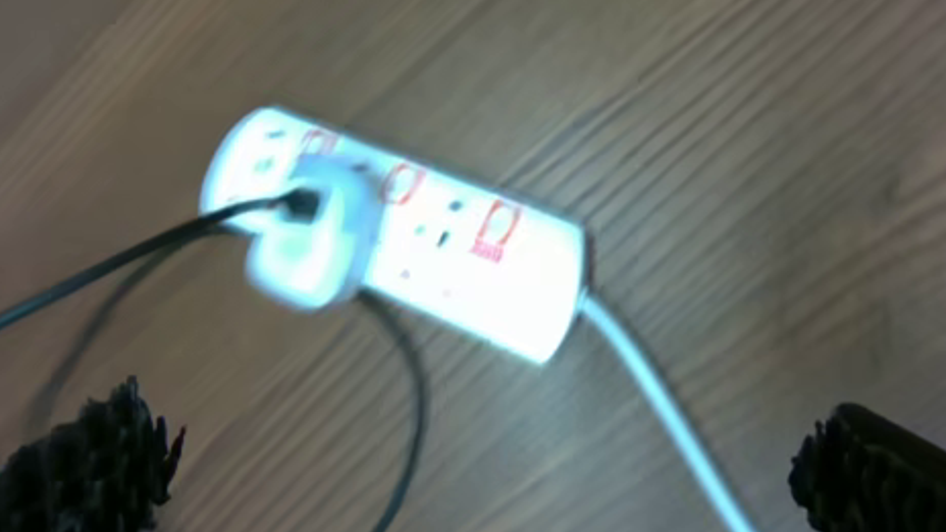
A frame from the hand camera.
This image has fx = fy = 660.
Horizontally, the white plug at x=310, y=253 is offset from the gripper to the left.
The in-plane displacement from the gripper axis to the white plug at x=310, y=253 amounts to 89 millimetres left and 80 millimetres down.
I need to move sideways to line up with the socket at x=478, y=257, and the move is 13 millimetres left.
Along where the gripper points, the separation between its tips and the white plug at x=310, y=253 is 191 millimetres.
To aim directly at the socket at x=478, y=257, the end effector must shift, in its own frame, down.
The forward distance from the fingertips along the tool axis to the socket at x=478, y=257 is 200 millimetres.
